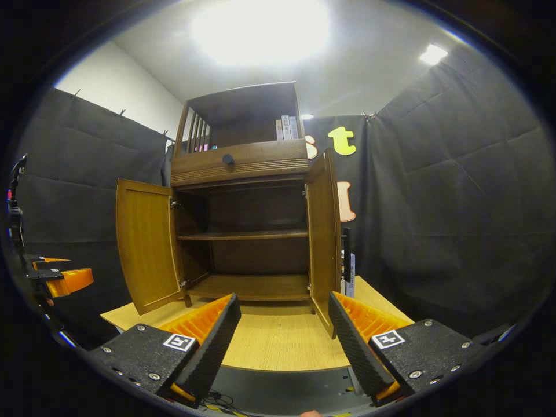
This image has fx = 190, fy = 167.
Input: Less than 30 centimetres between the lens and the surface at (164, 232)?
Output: No
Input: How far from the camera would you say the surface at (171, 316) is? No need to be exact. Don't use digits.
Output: Fifty-six centimetres
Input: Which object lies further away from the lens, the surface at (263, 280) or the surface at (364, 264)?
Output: The surface at (364, 264)
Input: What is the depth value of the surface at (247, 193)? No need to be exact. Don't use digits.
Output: One hundred one centimetres
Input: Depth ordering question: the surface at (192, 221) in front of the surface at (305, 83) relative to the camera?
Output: Yes
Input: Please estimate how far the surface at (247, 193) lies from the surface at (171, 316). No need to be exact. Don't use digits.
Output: Eighty centimetres
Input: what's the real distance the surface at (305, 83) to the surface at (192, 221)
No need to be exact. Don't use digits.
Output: Two hundred six centimetres
